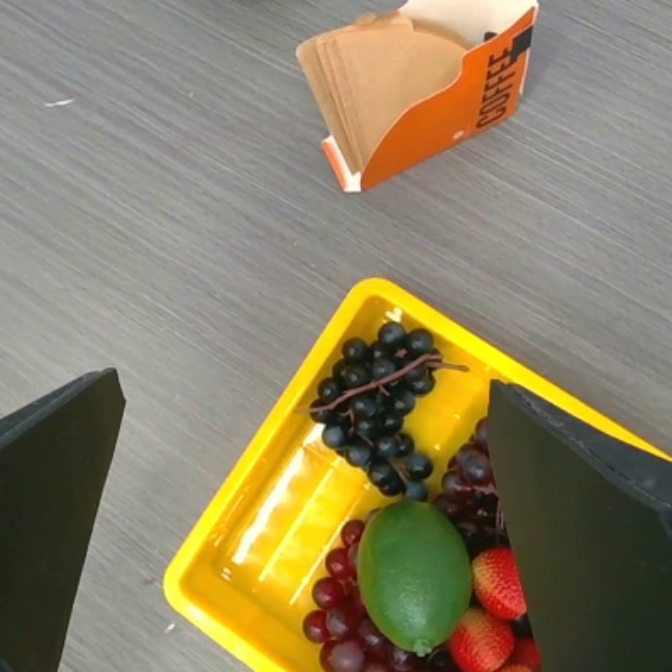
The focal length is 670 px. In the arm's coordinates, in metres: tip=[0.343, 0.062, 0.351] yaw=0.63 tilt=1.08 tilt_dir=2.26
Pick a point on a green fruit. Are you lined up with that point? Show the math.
Green fruit: at (413, 556)
Going straight down, the gripper lands at: (356, 430)
Gap right in the picture: about 0.033 m
Gap up in the picture: about -0.070 m
Picture right, in the arm's axes = (cos(yaw), sin(yaw)) = (cos(0.63), sin(0.63)) = (0.808, 0.589)
Picture up, in the arm's axes = (-sin(yaw), cos(yaw)) = (-0.589, 0.808)
Move = gap right * picture right + gap up * picture up = 0.033 * (0.808, 0.589) + (-0.070) * (-0.589, 0.808) = (0.068, -0.037) m
Target = tip + move = (0.343, 0.062) + (0.068, -0.037) = (0.411, 0.025) m
Length of the move = sqrt(0.068^2 + (-0.037)^2) = 0.077 m
Lined up (within 0.02 m)? 0.077 >= 0.02, so no
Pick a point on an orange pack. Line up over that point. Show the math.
Orange pack: at (413, 78)
Going straight down, the gripper lands at: (356, 430)
Gap right in the picture: about 0.043 m
Gap up in the picture: about 0.235 m
Picture right, in the arm's axes = (cos(yaw), sin(yaw)) = (cos(0.63), sin(0.63)) = (0.808, 0.589)
Picture up, in the arm's axes = (-sin(yaw), cos(yaw)) = (-0.589, 0.808)
Move = gap right * picture right + gap up * picture up = 0.043 * (0.808, 0.589) + 0.235 * (-0.589, 0.808) = (-0.104, 0.215) m
Target = tip + move = (0.343, 0.062) + (-0.104, 0.215) = (0.239, 0.277) m
Length of the move = sqrt((-0.104)^2 + 0.215^2) = 0.239 m
Lined up to begin with (within 0.02 m)? 0.239 >= 0.02, so no
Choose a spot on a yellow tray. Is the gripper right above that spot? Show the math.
Yellow tray: at (239, 578)
Going straight down, the gripper lands at: (356, 430)
Gap right in the picture: about -0.084 m
Gap up in the picture: about -0.102 m
Picture right, in the arm's axes = (cos(yaw), sin(yaw)) = (cos(0.63), sin(0.63)) = (0.808, 0.589)
Picture up, in the arm's axes = (-sin(yaw), cos(yaw)) = (-0.589, 0.808)
Move = gap right * picture right + gap up * picture up = -0.084 * (0.808, 0.589) + (-0.102) * (-0.589, 0.808) = (-0.008, -0.132) m
Target = tip + move = (0.343, 0.062) + (-0.008, -0.132) = (0.335, -0.070) m
Length of the move = sqrt((-0.008)^2 + (-0.132)^2) = 0.132 m
Lined up (within 0.02 m)? 0.132 >= 0.02, so no
